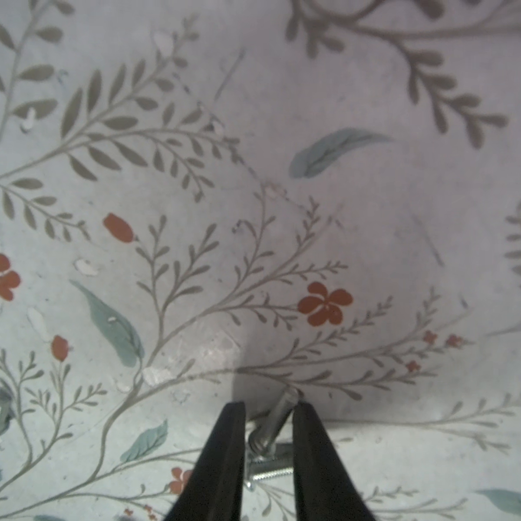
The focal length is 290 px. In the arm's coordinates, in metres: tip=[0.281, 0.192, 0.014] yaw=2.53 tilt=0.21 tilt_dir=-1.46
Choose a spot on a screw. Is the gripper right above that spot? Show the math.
Screw: at (263, 436)
Spot straight below the gripper: (270, 413)
Error right in the image ~ -0.002 m
Error up in the image ~ -0.008 m
Image right, in the arm's axes = (cos(yaw), sin(yaw)) = (cos(2.53), sin(2.53)) = (-0.819, 0.574)
Image up, in the arm's axes = (-sin(yaw), cos(yaw)) = (-0.574, -0.819)
Move = error right * image right + error up * image up = -0.002 * (-0.819, 0.574) + (-0.008) * (-0.574, -0.819) = (0.006, 0.005) m
New position = tip + move = (0.281, 0.192) + (0.006, 0.005) = (0.287, 0.197) m
Distance to move = sqrt(0.006**2 + 0.005**2) = 0.008 m
Lined up (within 0.02 m)? 0.008 < 0.02, so yes
